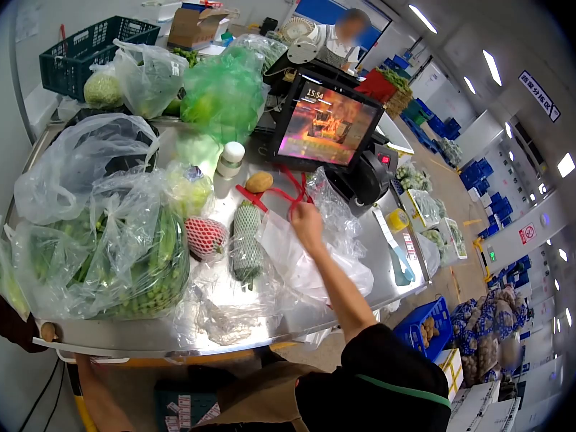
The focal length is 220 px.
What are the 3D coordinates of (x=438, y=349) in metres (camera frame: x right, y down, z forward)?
(1.465, 1.248, 1.450)

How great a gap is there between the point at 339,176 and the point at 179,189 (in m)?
0.74

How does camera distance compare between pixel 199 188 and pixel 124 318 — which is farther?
pixel 199 188

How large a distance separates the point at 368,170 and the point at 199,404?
160.1 cm

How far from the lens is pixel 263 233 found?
0.58 meters

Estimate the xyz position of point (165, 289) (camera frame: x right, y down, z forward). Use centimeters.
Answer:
(-23.8, 14.4, 37.1)

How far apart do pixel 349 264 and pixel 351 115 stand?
528 millimetres

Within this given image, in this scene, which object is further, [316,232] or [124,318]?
[316,232]

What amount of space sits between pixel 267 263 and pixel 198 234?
0.19 meters

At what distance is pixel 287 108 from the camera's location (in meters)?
0.64

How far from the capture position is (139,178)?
417 mm

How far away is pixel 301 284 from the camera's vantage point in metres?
0.63

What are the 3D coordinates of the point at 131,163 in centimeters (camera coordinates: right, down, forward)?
(-41.7, -14.4, 47.5)

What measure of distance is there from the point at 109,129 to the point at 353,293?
0.78 m

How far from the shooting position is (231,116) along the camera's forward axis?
66.1 centimetres

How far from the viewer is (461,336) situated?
1641mm

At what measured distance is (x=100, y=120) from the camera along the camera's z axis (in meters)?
0.35

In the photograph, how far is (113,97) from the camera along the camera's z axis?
1.751 feet

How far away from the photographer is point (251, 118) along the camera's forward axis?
0.76 m

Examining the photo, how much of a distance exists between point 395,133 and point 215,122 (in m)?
1.62

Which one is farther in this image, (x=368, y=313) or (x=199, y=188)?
(x=199, y=188)
